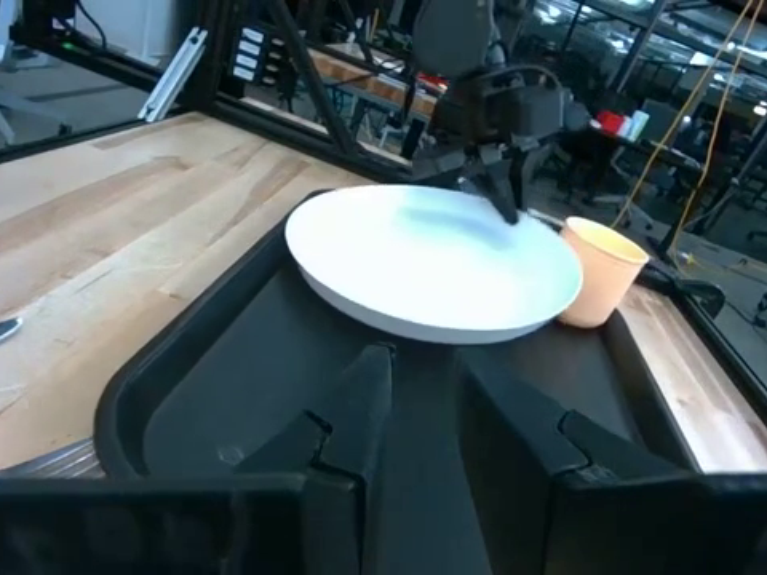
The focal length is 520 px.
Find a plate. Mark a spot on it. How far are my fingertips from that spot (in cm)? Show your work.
Where the fingertips would meet: at (435, 377), depth ≈ 10.9 cm
Plate: at (445, 277), depth ≈ 46.9 cm
Forward = object depth - fingertip depth = 46.9 - 10.9 = 36.0 cm
Right of the fingertips ≈ 4.3 cm
Down from the fingertips ≈ -2.9 cm
Total distance = √(forward² + right² + down²) = √(36.0² + 4.3² + (-2.9)²) = 36.4 cm
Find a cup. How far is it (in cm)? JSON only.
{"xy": [612, 256], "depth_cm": 48.7}
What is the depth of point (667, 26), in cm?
290.3
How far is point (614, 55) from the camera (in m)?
3.035
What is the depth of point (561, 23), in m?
3.031
